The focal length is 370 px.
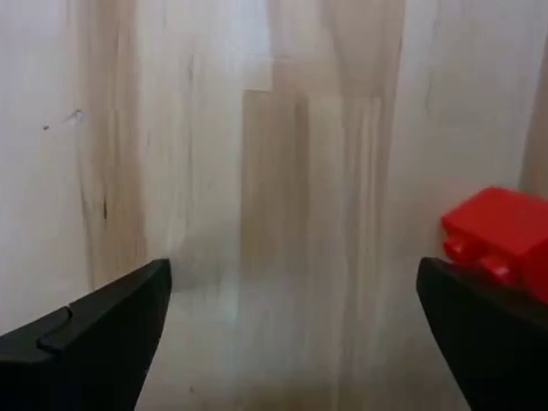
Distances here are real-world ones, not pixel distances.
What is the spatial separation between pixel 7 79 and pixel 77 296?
0.058m

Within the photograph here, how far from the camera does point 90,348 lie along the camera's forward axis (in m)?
0.066

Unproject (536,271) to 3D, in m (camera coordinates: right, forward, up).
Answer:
(0.060, 0.085, -0.015)

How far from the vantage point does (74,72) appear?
0.289 ft

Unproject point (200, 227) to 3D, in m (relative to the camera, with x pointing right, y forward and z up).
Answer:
(-0.021, 0.103, -0.006)

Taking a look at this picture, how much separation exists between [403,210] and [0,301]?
4.61 inches

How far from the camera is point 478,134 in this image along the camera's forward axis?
0.109 metres

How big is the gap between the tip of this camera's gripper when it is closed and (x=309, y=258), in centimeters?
0.6

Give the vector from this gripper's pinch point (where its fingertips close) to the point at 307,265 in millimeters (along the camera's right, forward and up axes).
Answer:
(3, 1, 2)

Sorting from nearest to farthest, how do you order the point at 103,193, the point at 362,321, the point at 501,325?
1. the point at 501,325
2. the point at 103,193
3. the point at 362,321

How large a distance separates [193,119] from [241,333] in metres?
0.065

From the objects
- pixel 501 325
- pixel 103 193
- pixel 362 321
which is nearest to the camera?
pixel 501 325

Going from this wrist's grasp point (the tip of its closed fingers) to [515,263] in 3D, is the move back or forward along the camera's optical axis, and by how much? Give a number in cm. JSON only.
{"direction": "back", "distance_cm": 2.4}

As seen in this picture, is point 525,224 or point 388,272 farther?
point 388,272

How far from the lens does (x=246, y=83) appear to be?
9.6cm

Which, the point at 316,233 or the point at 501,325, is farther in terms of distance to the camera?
the point at 316,233

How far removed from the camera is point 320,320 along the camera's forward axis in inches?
4.54

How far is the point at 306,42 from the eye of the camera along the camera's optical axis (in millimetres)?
96

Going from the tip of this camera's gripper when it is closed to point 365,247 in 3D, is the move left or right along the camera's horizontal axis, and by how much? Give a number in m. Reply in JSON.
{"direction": "right", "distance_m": 0.021}

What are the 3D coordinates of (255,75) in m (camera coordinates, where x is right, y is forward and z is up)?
(-0.005, 0.095, 0.033)

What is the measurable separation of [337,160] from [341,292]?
4.1 cm

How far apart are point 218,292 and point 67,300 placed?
4.2 centimetres

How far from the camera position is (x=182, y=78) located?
9.3cm

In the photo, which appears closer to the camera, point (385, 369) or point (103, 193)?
point (103, 193)

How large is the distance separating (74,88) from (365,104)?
0.246ft

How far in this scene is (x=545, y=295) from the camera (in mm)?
87

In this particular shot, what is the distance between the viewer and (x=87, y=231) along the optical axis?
9.8 cm
